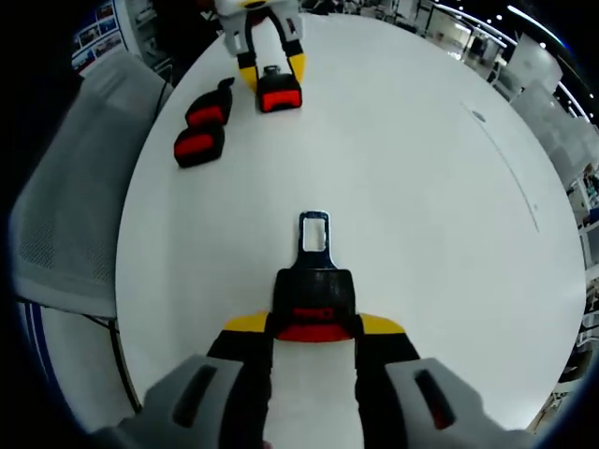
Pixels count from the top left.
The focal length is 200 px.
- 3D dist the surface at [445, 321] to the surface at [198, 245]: 8.5 in
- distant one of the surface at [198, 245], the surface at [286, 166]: the surface at [286, 166]
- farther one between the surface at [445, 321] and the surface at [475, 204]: the surface at [475, 204]
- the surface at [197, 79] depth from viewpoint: 10.9 in
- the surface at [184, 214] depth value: 6.2 in
